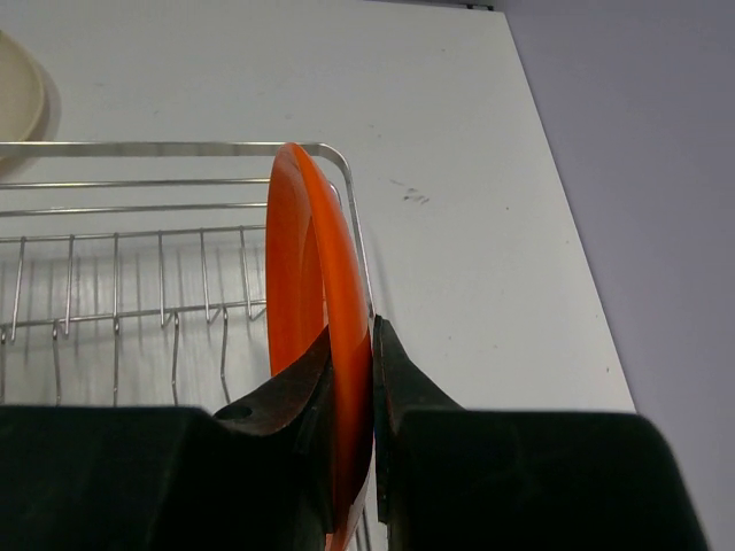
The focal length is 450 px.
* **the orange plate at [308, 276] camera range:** 7.8 inches
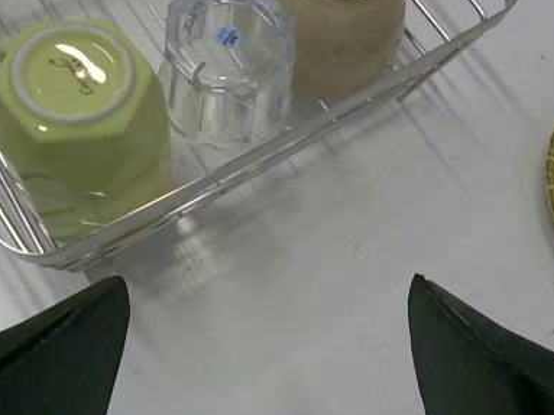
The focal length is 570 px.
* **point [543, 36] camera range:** 18.2 inches
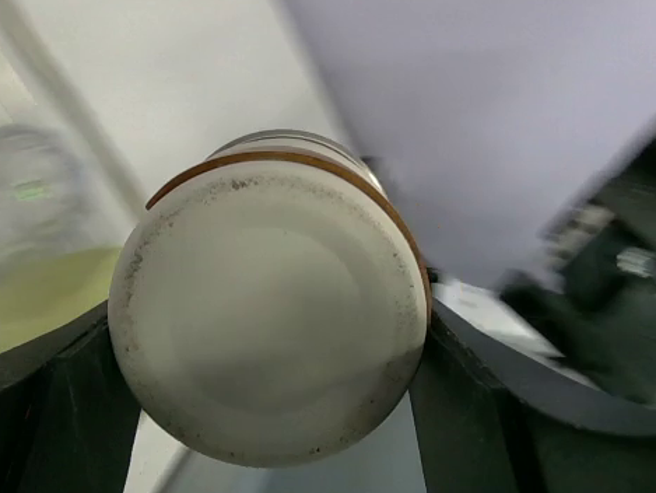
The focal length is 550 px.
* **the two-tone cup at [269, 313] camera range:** 4.3 inches
